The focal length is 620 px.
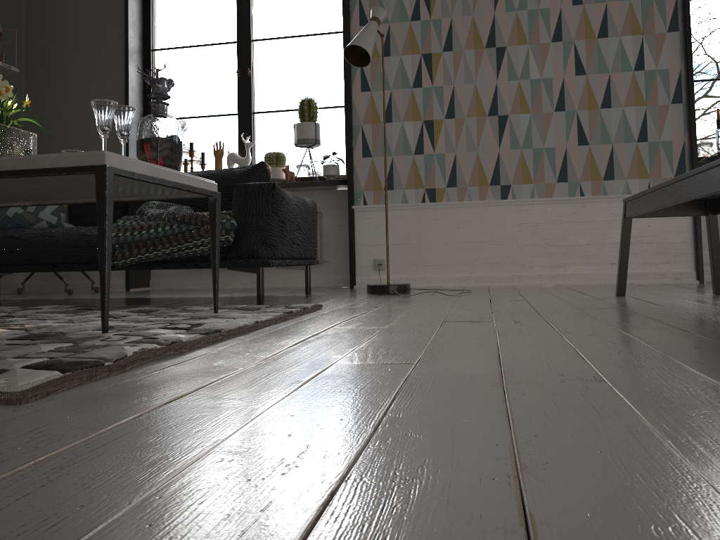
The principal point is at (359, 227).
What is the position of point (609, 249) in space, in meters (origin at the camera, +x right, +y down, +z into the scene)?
(1.68, 0.15, 4.18)

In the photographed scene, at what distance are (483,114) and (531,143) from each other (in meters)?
0.39

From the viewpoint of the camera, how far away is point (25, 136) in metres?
2.19

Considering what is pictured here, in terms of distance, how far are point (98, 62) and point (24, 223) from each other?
2044mm

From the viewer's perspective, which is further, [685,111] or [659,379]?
[685,111]

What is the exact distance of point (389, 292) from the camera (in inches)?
139

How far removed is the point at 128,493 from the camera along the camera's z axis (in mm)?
542

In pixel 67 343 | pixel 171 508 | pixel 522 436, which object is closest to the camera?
pixel 171 508

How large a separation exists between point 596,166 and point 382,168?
148cm

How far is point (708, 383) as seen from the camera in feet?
3.08

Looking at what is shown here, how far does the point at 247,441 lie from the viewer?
2.26 ft

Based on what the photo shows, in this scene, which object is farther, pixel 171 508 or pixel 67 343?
pixel 67 343

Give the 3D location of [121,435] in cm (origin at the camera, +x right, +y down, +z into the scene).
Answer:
(-28, 24, 72)

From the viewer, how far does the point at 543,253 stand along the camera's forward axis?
168 inches

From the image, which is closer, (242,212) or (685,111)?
(242,212)

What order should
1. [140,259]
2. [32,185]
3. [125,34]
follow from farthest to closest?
1. [125,34]
2. [140,259]
3. [32,185]

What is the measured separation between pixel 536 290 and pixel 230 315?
2.07 meters

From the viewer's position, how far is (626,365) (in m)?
1.10

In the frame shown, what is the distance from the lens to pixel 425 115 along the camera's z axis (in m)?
4.47

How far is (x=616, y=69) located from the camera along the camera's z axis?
4.23m

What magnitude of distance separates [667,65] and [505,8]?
1152mm

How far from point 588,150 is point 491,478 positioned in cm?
403

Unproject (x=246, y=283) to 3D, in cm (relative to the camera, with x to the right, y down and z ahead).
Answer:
(-91, 45, 496)
